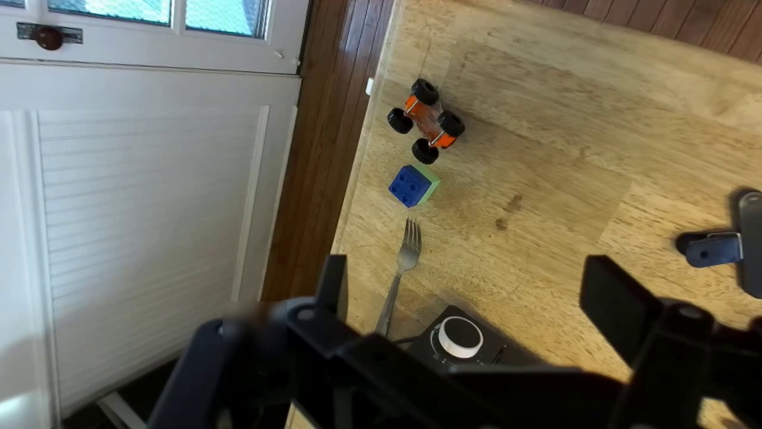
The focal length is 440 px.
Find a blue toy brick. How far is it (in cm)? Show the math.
Location: (408, 188)
Edges: (399, 199), (420, 172)
Apparent size = sqrt((420 - 399)^2 + (199 - 172)^2) = 34 px
Real size: about 3.7 cm
Distance = focal length * real size / apparent size = 440 * 3.7 / 34 = 47.9 cm
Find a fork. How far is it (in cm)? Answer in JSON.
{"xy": [408, 254], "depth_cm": 52.9}
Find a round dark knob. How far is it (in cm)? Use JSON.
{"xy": [49, 36], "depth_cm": 107.1}
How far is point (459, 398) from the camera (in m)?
0.077
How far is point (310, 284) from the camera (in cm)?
207.2
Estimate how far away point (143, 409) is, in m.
1.750
